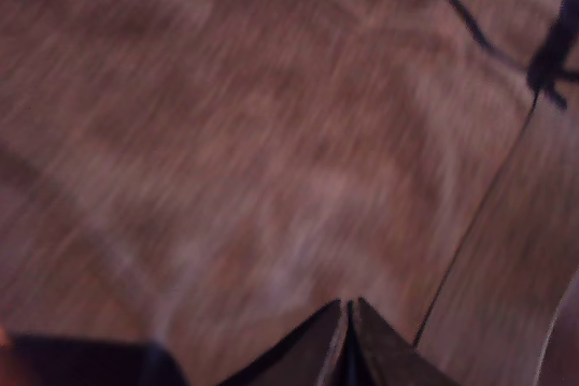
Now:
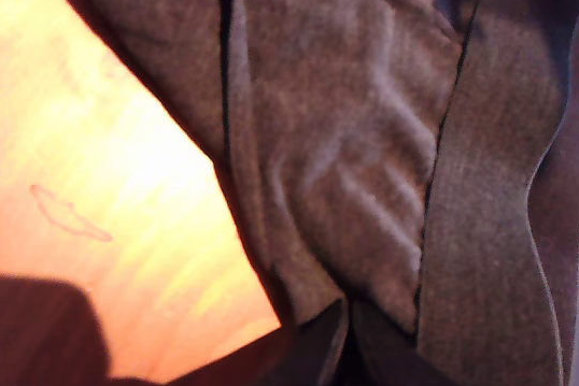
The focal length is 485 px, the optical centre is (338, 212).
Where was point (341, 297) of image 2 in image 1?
moved
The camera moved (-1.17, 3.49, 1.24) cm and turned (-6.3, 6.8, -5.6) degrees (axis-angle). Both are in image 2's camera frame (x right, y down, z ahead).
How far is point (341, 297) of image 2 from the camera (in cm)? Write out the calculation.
Same point in image 1: it moved, so can't triangulate
Estimated depth: about 12.0 cm
